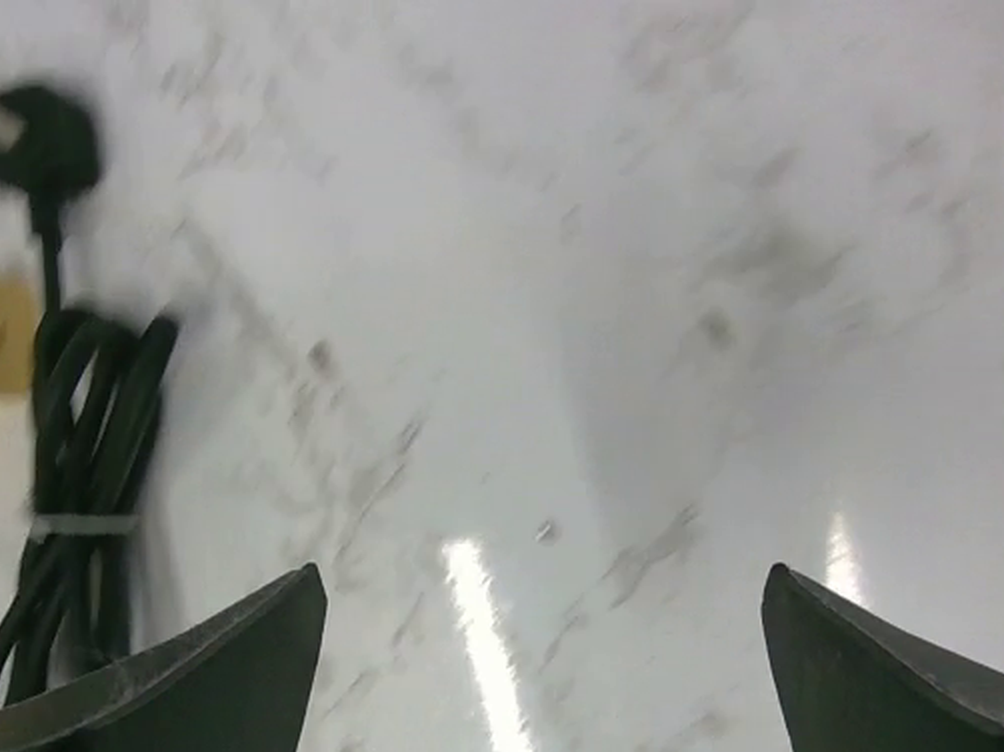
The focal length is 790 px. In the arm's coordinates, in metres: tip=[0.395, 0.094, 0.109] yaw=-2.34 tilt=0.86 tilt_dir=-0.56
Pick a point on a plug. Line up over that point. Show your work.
Plug: at (37, 135)
Going straight down, the gripper lands at: (618, 539)
Offset right in the picture ≈ -0.189 m
Offset up in the picture ≈ 0.133 m
Picture right, in the arm's axes = (cos(yaw), sin(yaw)) = (cos(-2.34), sin(-2.34)) = (-0.696, -0.718)
Picture up, in the arm's axes = (-sin(yaw), cos(yaw)) = (0.718, -0.696)
Move = offset right * picture right + offset up * picture up = -0.189 * (-0.696, -0.718) + 0.133 * (0.718, -0.696) = (0.227, 0.043) m
New position = tip + move = (0.395, 0.094) + (0.227, 0.043) = (0.622, 0.137) m
Distance to move = sqrt(0.227^2 + 0.043^2) = 0.231 m
Lined up before the move (within 0.02 m)? 0.231 >= 0.02, so no
